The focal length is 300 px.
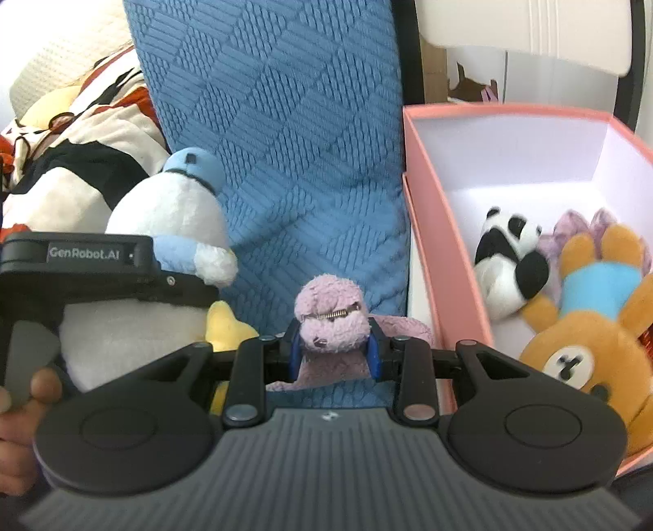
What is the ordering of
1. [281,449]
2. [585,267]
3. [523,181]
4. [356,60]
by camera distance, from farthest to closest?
[523,181] → [356,60] → [585,267] → [281,449]

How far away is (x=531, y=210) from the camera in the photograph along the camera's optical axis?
299 mm

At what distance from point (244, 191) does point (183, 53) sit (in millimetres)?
211

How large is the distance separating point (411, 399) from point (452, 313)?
0.389ft

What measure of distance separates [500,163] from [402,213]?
138mm

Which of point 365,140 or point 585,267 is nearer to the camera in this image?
point 585,267

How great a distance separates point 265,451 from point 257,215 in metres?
0.353

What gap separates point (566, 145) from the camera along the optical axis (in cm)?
27.2

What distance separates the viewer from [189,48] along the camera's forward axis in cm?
27.7

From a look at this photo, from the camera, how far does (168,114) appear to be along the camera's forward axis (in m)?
0.347

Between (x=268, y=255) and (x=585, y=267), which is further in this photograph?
(x=268, y=255)

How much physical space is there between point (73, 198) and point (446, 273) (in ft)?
1.371

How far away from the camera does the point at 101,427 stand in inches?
1.63

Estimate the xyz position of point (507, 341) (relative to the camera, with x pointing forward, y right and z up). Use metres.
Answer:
(0.217, 0.149, -0.072)

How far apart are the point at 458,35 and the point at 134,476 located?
355 mm

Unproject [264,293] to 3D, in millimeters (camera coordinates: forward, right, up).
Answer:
(296, -66, -37)

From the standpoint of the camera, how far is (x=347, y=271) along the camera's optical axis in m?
0.290

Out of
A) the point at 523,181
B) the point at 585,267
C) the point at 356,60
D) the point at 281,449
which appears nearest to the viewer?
the point at 281,449

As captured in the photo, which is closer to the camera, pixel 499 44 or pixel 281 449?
pixel 281 449

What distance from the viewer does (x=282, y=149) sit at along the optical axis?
1.192 ft

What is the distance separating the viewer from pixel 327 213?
35.8 centimetres

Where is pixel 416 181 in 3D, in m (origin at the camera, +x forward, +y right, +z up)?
(0.261, 0.078, 0.067)

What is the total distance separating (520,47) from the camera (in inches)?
8.30
